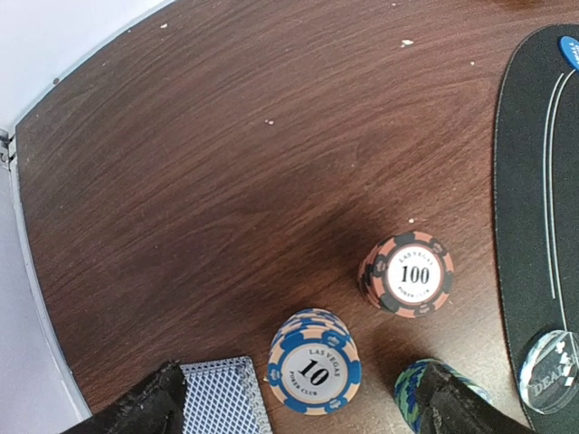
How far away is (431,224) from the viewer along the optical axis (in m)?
0.175

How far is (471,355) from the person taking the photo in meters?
0.159

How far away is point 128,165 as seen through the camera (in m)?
0.199

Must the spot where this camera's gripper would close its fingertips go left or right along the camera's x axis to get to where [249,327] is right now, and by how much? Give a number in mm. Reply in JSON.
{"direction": "left", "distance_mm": 30}

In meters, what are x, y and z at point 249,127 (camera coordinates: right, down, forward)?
(-0.032, -0.066, 0.195)

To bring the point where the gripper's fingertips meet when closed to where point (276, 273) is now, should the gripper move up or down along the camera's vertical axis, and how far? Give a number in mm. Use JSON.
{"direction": "up", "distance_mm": 25}

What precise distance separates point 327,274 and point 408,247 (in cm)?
5.6

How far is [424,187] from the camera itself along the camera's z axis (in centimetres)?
17.9

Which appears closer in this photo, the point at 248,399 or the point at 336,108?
the point at 248,399

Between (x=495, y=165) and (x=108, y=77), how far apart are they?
0.323 metres

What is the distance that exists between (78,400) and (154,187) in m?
0.182

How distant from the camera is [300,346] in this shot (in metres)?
0.121

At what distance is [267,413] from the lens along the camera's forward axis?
0.163 m

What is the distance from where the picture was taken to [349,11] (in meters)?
0.207

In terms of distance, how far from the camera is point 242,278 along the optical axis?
179 mm

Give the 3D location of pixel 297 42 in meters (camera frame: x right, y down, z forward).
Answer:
(-0.001, -0.140, 0.204)

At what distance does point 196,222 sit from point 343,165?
0.099m

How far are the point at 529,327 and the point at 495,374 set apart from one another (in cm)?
3.9

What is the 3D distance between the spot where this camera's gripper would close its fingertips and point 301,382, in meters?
0.029

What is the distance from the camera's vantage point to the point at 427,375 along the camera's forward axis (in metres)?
0.087

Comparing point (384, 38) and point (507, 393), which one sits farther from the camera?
point (384, 38)

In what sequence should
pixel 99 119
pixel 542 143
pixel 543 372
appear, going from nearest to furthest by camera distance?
pixel 543 372
pixel 542 143
pixel 99 119

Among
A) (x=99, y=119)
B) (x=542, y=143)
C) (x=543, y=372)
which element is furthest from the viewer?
(x=99, y=119)

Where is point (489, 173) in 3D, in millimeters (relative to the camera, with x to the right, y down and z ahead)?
(130, -36, 177)

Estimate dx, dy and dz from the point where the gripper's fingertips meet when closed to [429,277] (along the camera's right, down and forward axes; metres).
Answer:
(0.060, -0.029, 0.038)

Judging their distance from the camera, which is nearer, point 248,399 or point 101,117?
point 248,399

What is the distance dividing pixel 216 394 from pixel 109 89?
0.255m
